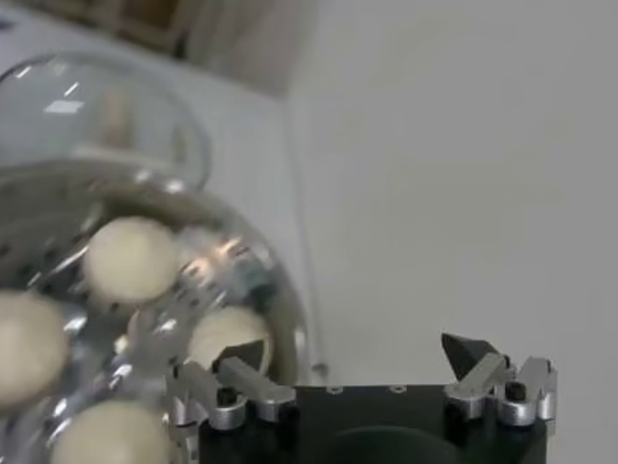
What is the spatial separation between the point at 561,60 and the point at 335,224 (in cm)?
37.4

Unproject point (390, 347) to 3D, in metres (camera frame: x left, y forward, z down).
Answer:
(-0.101, 0.533, 0.143)

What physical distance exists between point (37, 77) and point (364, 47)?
47.5cm

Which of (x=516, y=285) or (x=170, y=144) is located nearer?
(x=516, y=285)

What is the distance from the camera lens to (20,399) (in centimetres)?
29.9

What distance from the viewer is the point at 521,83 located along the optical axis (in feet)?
1.398

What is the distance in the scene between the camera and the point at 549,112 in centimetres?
39.6

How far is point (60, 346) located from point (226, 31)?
3.907 feet

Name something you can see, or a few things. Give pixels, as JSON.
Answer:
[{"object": "cover", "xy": [93, 113]}]

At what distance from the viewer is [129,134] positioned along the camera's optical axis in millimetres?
614

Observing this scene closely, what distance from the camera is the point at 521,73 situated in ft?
1.403

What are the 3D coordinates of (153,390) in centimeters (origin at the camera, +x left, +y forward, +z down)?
(12.6, 36.0, 12.9)

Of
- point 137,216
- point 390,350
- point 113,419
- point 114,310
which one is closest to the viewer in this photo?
point 113,419

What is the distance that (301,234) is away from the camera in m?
0.729

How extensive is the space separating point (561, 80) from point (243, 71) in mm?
878

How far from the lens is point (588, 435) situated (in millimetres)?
317

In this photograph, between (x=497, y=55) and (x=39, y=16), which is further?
(x=39, y=16)

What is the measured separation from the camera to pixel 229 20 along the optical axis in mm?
1291
